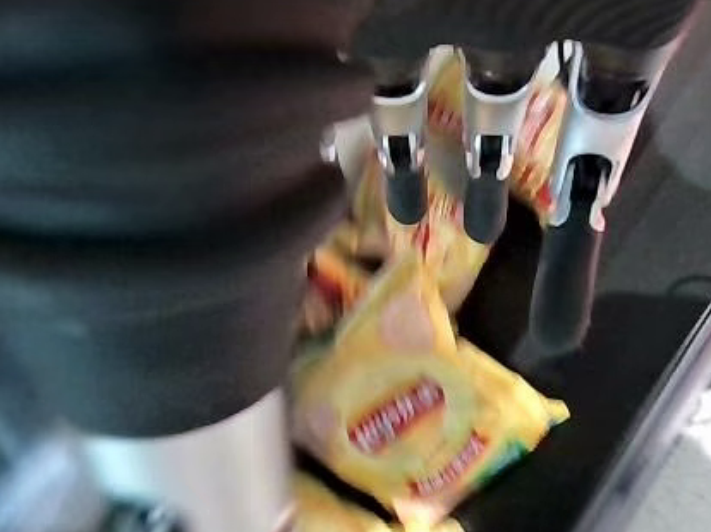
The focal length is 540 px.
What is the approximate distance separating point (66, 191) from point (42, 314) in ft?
0.049

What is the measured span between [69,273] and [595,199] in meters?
0.121

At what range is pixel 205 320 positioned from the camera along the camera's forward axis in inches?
2.49

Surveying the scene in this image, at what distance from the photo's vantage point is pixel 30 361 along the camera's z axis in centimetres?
6.6

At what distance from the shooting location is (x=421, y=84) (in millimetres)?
152

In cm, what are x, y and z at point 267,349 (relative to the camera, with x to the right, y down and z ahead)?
(-1.2, 1.1, 7.1)

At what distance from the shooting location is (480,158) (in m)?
0.173

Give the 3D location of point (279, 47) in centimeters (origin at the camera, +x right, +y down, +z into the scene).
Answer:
(-0.7, -2.0, 5.4)

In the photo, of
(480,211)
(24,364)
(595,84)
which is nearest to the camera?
(24,364)

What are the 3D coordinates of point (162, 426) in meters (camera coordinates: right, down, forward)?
(-0.025, 0.021, 0.071)

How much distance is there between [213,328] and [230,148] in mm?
22

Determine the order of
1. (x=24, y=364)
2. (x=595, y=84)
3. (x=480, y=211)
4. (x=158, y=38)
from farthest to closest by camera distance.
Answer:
(x=480, y=211) → (x=595, y=84) → (x=24, y=364) → (x=158, y=38)

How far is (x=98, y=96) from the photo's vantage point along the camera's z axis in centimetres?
4.8

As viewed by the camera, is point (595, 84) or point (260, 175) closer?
point (260, 175)

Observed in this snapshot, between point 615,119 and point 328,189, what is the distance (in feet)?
0.284

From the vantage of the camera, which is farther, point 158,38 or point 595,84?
point 595,84

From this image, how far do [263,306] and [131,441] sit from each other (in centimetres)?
2.5

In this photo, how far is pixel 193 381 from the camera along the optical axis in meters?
0.068

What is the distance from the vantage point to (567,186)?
13.8cm

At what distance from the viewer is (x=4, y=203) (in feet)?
0.178

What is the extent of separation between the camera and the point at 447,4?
0.248ft

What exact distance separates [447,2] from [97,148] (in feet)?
0.159
